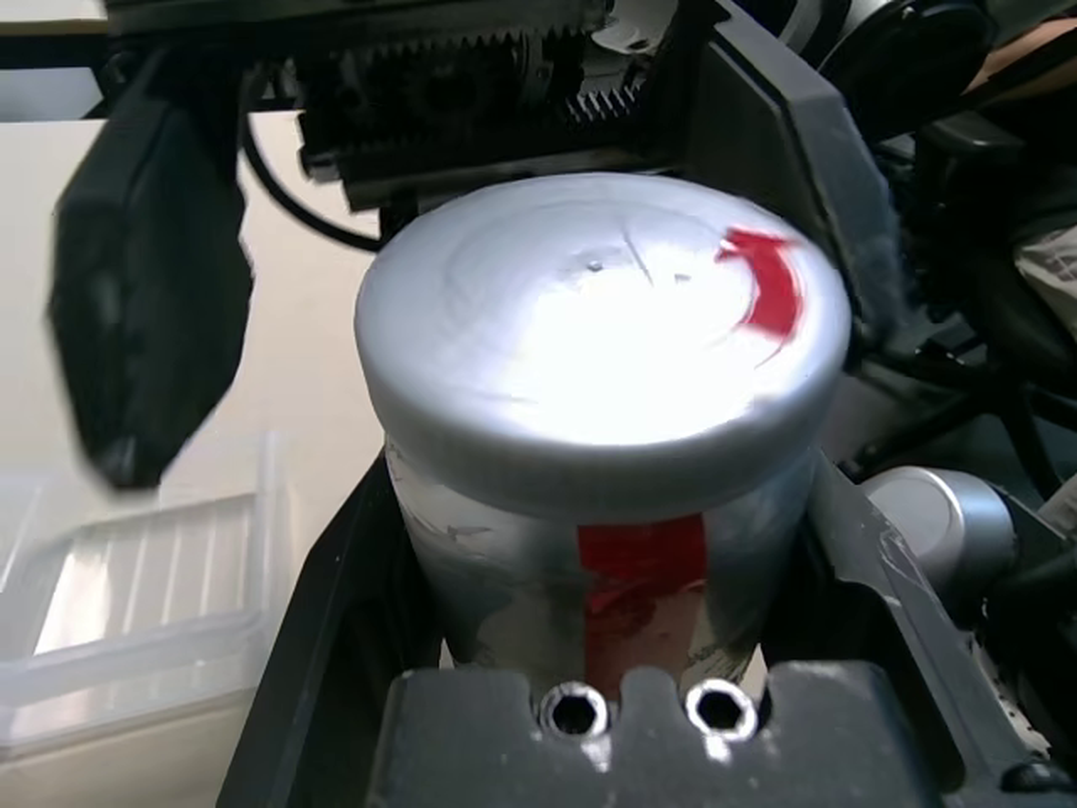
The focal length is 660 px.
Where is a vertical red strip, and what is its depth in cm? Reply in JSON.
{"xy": [645, 598], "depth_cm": 8.1}
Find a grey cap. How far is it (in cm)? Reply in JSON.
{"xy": [593, 345], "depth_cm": 7.6}
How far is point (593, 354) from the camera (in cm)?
7.5
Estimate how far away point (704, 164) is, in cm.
12.2
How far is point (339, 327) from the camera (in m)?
0.374
